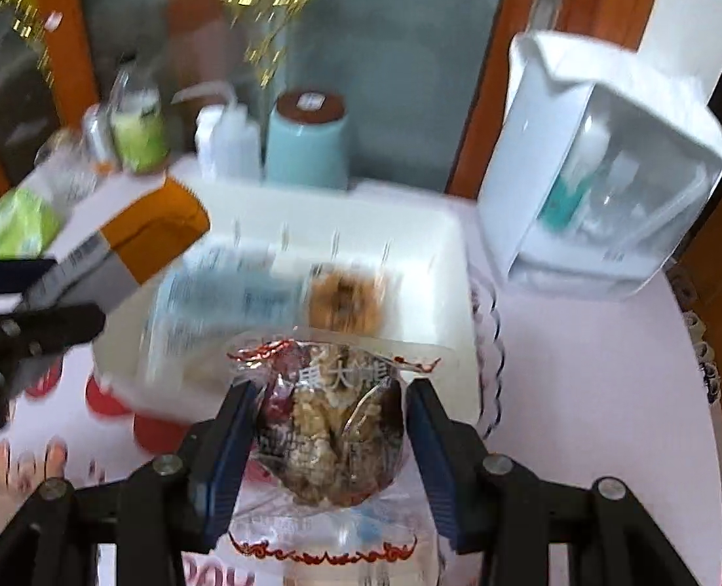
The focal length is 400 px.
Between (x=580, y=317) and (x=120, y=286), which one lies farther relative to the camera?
(x=580, y=317)

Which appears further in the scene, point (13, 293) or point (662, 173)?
point (662, 173)

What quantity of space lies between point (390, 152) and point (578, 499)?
1.862 ft

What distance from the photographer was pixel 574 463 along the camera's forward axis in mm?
343

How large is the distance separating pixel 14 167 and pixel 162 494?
41.67 inches

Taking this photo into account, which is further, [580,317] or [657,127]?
[580,317]

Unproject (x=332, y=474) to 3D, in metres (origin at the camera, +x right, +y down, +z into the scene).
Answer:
(-0.007, 0.051, 0.104)

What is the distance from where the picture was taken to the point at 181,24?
0.421 m

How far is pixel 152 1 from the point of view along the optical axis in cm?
38.7

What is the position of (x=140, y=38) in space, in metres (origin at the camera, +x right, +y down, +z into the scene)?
(-0.316, -0.373, 0.433)

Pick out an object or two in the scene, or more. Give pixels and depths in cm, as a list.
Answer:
- bin (428, 232): 43.2 cm

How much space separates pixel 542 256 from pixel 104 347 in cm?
43.2

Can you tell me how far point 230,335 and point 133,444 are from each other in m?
0.141

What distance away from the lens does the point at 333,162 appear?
18.36 inches

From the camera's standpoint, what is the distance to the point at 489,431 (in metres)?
0.360

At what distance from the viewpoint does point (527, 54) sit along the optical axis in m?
0.357

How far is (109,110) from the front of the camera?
43.6cm

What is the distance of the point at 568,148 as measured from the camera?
30.4cm
